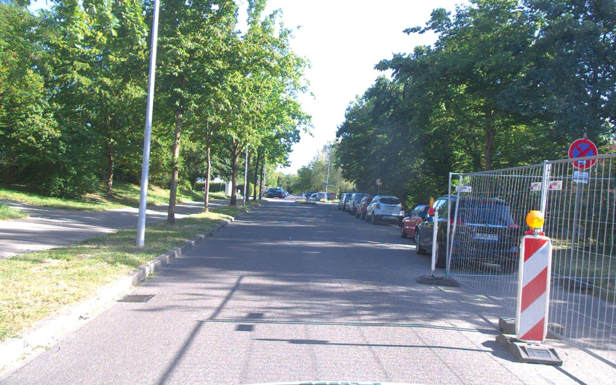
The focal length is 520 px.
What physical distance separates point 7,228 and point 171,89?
6653 mm

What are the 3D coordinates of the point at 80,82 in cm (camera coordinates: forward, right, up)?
(2755, -1238, 541)

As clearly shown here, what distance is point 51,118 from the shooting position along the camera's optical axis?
1076 inches

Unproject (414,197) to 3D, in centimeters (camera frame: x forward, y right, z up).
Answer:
(3519, 690, -52)

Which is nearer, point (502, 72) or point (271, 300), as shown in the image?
point (271, 300)

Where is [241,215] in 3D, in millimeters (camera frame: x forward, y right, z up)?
(31895, -4407, -1538)

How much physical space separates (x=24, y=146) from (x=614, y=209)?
1044 inches

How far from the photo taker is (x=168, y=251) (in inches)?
461

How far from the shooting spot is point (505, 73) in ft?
62.1

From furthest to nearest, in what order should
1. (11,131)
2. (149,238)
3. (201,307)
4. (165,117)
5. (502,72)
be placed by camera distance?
1. (11,131)
2. (165,117)
3. (502,72)
4. (149,238)
5. (201,307)

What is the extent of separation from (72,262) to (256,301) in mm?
3781

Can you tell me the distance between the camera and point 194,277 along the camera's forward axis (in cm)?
933

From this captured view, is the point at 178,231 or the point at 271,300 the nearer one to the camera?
the point at 271,300

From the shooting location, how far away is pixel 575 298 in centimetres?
898

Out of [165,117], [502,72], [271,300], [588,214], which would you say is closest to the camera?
[271,300]

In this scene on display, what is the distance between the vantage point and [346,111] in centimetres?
6508

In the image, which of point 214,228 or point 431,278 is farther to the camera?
point 214,228

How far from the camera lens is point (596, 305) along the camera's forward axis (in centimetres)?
842

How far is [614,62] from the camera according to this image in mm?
18332

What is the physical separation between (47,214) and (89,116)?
13712mm

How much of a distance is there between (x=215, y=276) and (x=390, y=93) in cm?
2176

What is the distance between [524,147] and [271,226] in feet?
53.9

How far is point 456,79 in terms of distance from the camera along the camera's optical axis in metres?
20.2
